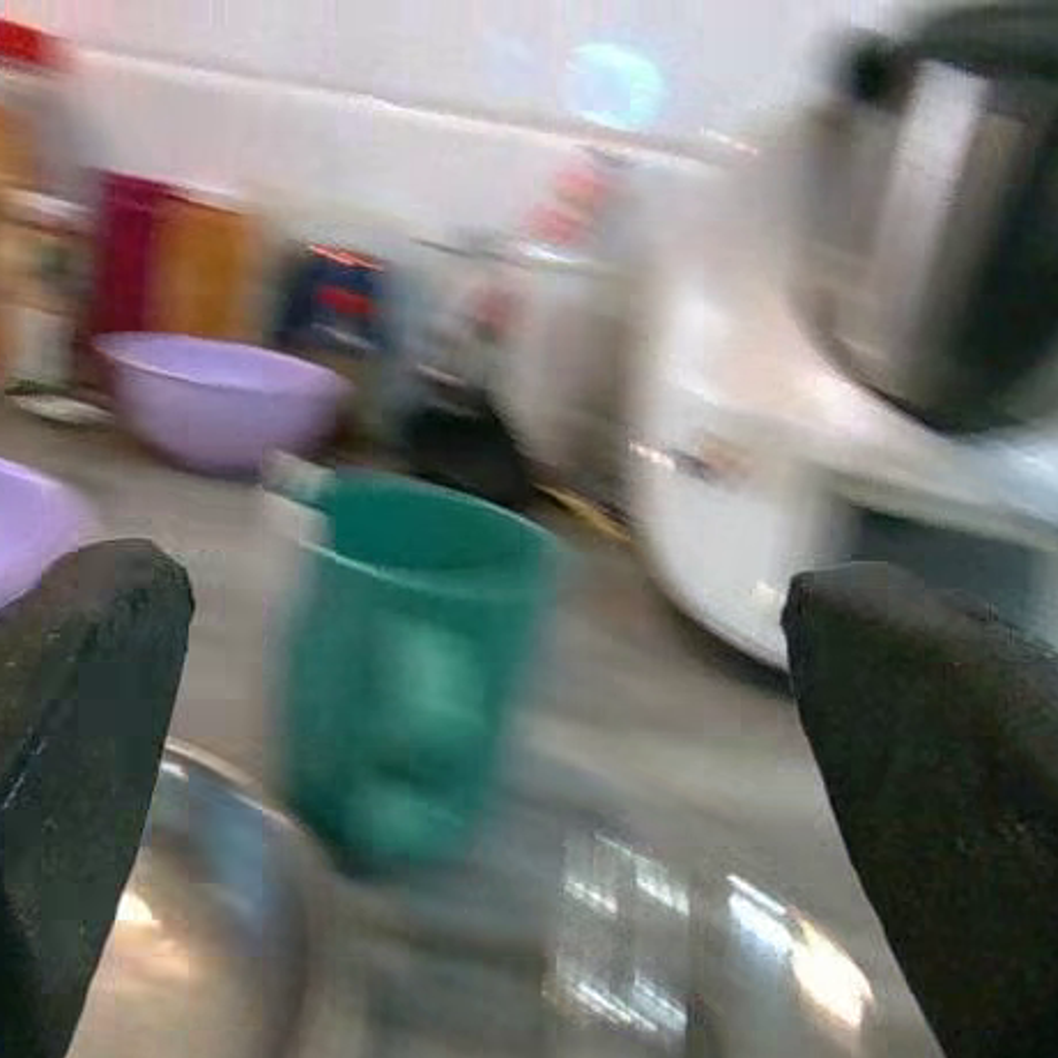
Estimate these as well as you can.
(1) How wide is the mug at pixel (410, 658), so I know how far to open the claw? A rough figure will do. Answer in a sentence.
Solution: The mug at pixel (410, 658) is approximately 0.07 meters in width.
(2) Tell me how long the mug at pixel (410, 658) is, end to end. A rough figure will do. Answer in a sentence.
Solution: Tip to tip, the mug at pixel (410, 658) measures about 0.12 meters.
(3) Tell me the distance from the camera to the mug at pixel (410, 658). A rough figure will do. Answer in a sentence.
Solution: The estimated depth of the mug at pixel (410, 658) from the camera is 0.23 meters.
